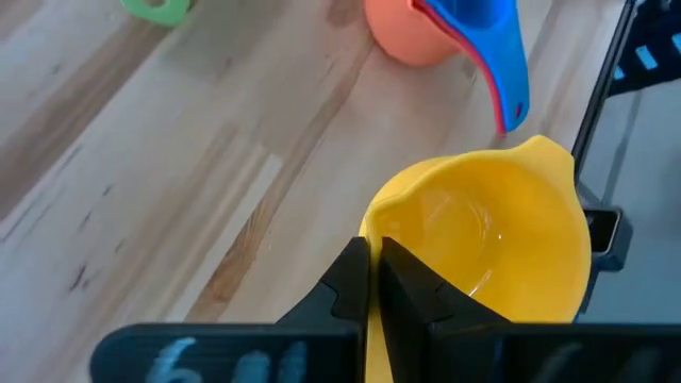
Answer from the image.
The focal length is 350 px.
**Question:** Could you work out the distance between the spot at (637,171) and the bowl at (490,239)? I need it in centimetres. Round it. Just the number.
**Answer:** 260

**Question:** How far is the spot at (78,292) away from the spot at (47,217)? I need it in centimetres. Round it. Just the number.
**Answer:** 4

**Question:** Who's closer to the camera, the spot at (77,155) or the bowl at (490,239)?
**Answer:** bowl at (490,239)

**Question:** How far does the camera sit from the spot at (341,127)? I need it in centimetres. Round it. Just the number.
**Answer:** 22

